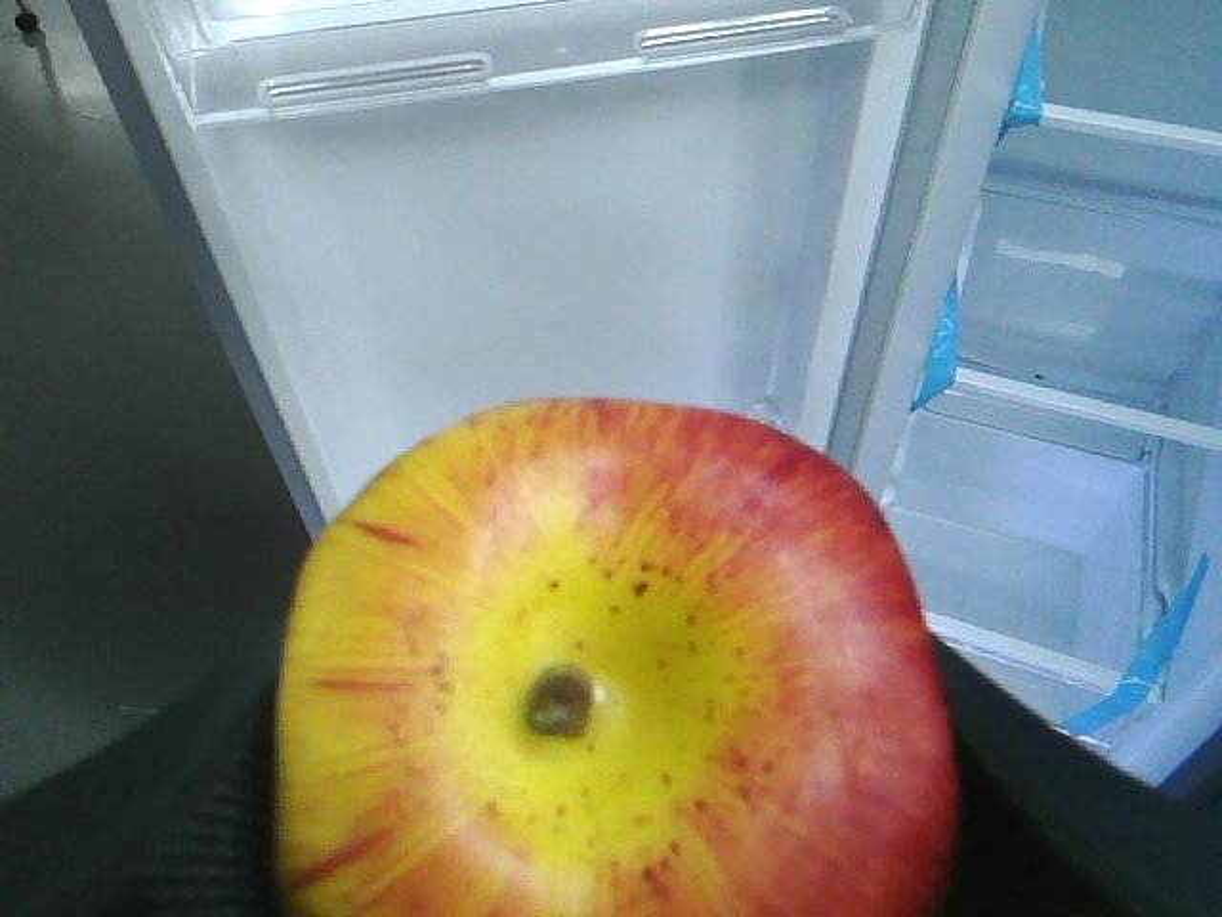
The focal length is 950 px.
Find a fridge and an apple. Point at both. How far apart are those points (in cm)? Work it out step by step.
Fridge: at (1070, 478), depth: about 114.2 cm
Apple: at (611, 612), depth: about 8.8 cm
Difference in the image plane: about 55.8 cm
Depth difference = 114.2 - 8.8 = 105.4 cm
Distance = sqrt(difference in the image plane^2 + depth difference^2) = sqrt(55.8^2 + 105.4^2) = 119.3 cm
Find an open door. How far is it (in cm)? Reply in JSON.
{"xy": [554, 249], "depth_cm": 49.5}
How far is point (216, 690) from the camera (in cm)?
9.3
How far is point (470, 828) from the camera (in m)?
0.070
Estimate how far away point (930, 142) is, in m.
0.476
